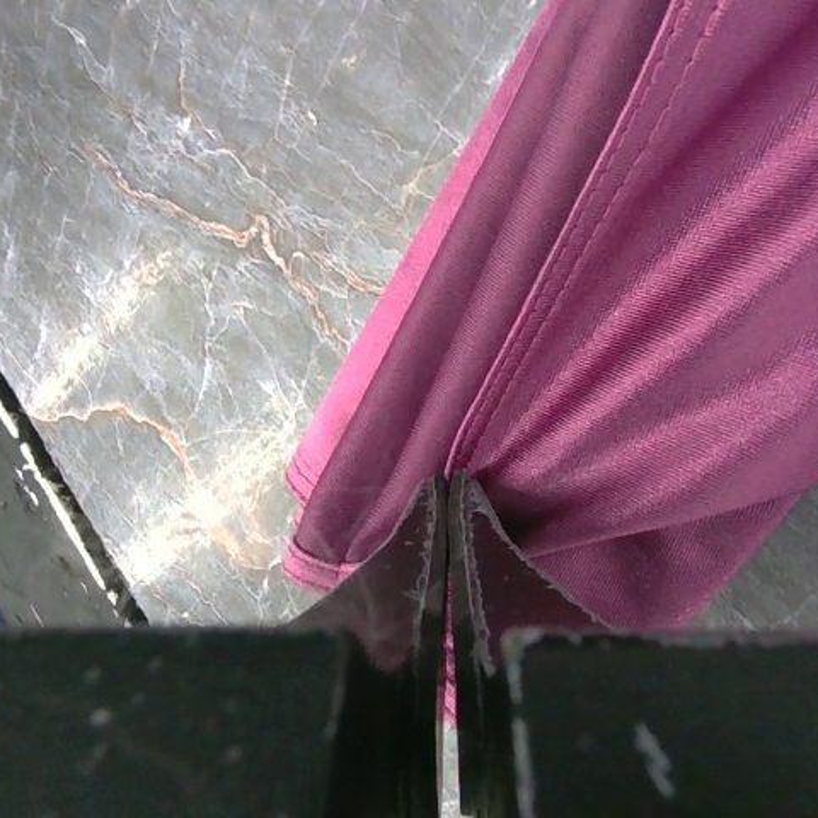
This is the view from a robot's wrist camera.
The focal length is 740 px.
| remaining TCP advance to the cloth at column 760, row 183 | 1.1 in. |
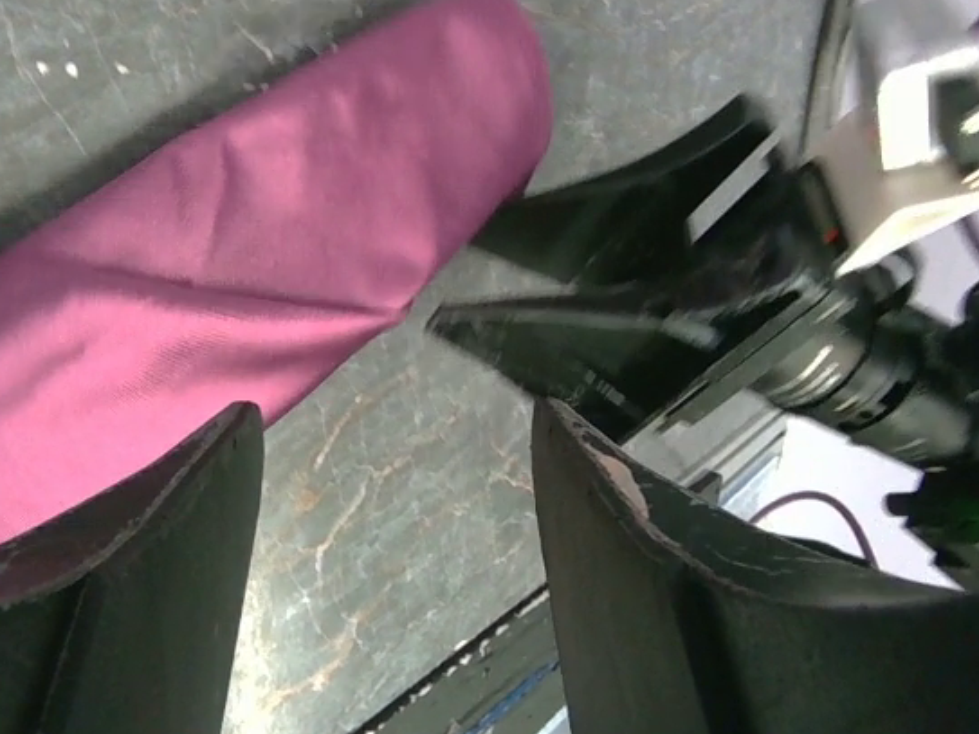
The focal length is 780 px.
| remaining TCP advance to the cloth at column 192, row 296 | 2.6 in. |
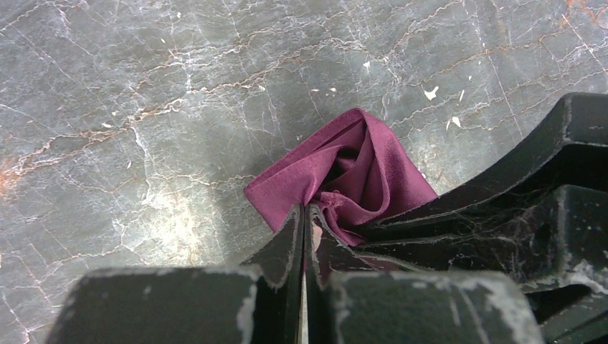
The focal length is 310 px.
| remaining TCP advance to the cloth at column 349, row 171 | 0.8 in. |
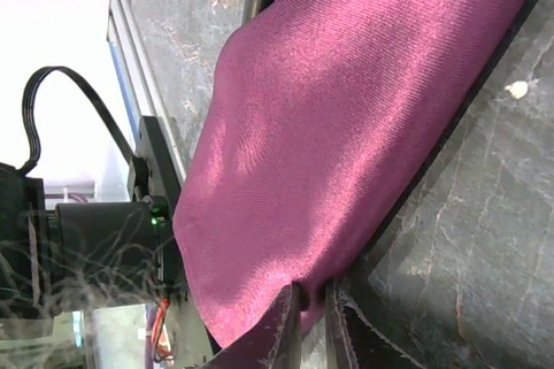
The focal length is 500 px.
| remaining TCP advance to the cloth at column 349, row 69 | 0.8 in. |
